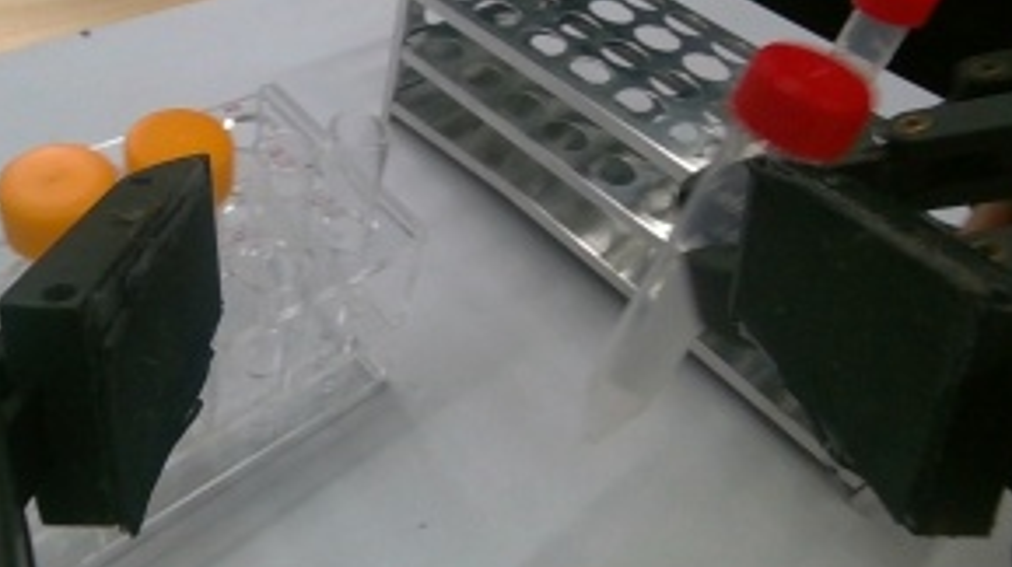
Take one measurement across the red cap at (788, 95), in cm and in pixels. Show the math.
True size ~ 2.0 cm
Endpoints: (746, 74), (859, 131)
Apparent size = sqrt((859 - 746)**2 + (131 - 74)**2) = 127 px
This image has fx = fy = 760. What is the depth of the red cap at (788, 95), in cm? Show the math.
Distance = focal length * true size / apparent size = 760 * 2.0 / 127 = 12.0 cm
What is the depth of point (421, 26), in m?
0.337
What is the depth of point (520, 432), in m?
0.251
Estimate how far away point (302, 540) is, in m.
0.214
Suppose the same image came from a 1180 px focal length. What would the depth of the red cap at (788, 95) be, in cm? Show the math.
Distance = focal length * true size / apparent size = 1180 * 2.0 / 127 = 18.6 cm
